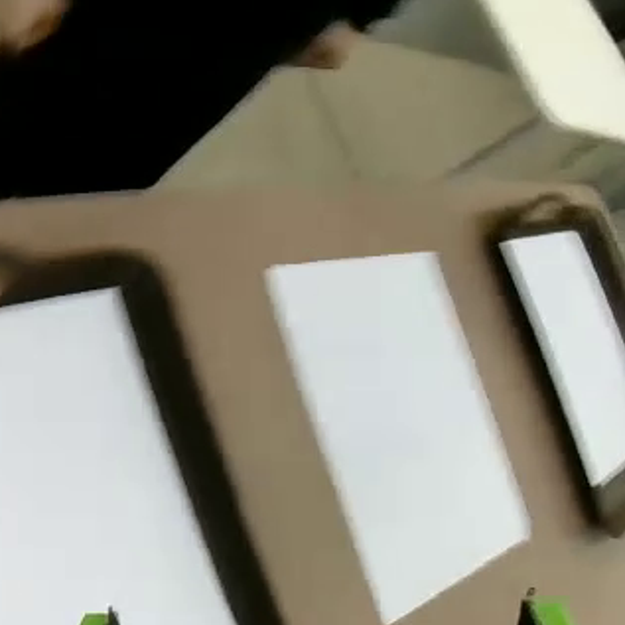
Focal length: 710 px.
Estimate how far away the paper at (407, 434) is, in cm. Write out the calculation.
True span ≈ 29.5 cm
Edges: (348, 261), (458, 579)
Span in pixels = √((458 − 348)² + (579 − 261)²) = 336 px
Depth = focal length × true span / span in pixels = 710 × 29.5 / 336 = 62.3 cm
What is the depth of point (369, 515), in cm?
55.5
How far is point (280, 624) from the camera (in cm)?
44.8
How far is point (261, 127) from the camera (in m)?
1.778
